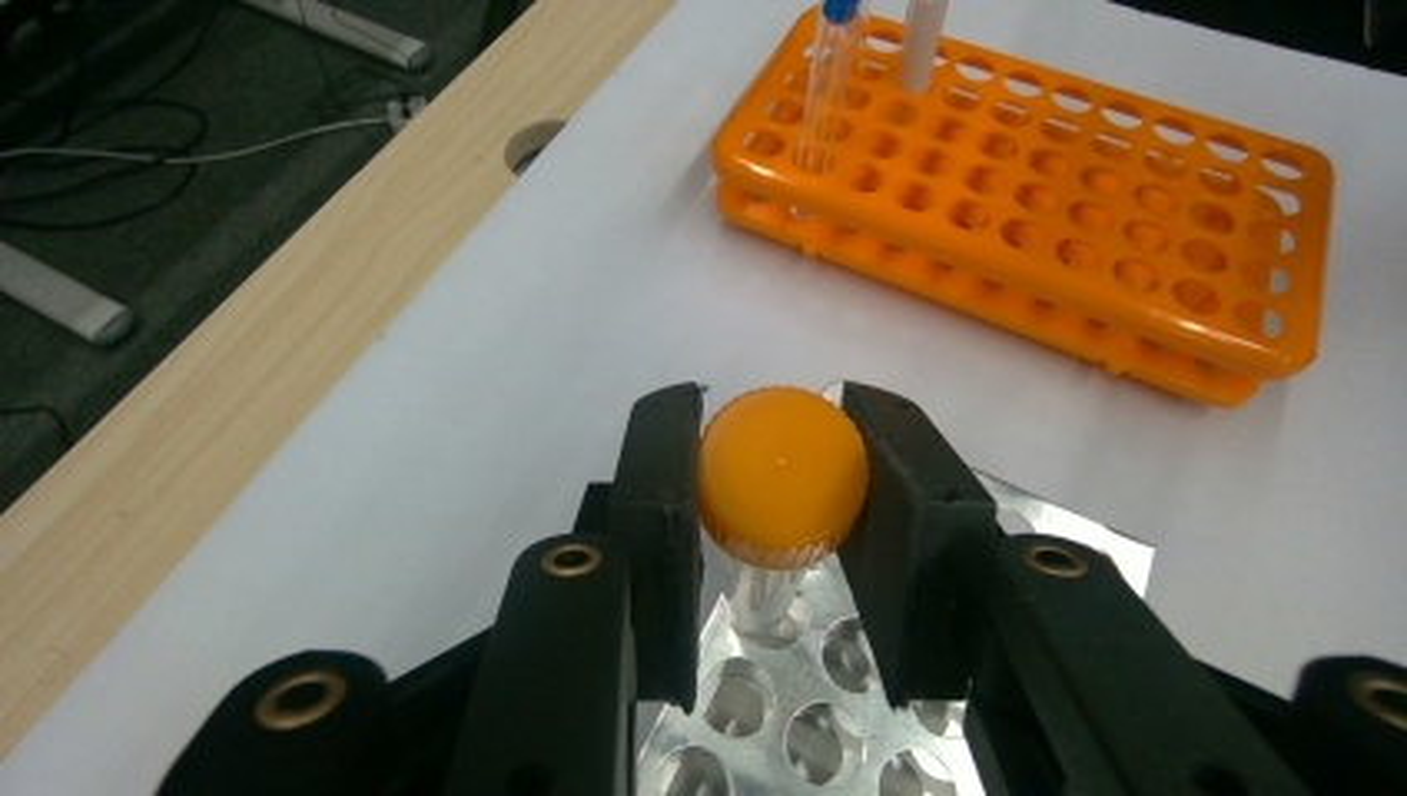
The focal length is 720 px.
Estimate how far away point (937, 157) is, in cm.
30.8
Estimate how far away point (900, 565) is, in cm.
7.7
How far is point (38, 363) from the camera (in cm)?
111.2
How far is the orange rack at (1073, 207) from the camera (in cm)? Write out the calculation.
Physical size: about 24.4 cm
Opposite edges: (730, 114), (1323, 294)
Size in the image = sqrt((1323 - 730)^2 + (294 - 114)^2) = 620 px
Distance = focal length * physical size / size in the image = 720 * 24.4 / 620 = 28.3 cm
